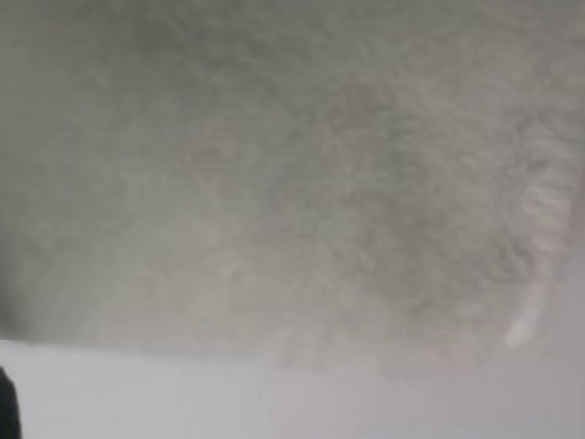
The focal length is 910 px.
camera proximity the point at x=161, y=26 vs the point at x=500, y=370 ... the point at x=161, y=26
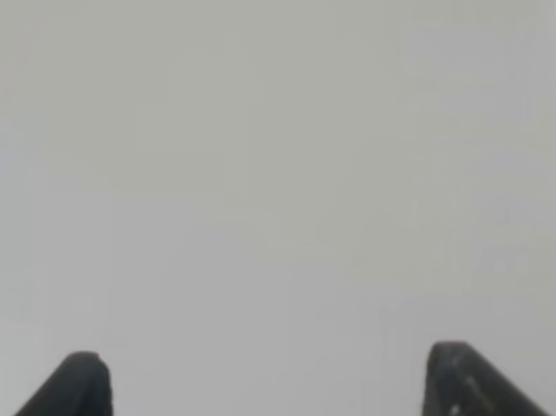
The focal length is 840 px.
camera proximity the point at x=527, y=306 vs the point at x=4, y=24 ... the point at x=527, y=306
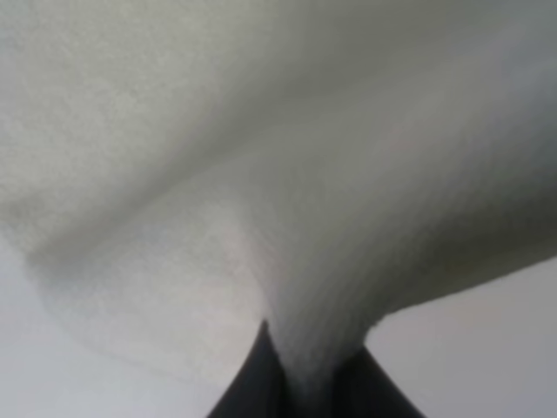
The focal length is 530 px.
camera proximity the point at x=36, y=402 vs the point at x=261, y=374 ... the point at x=261, y=374
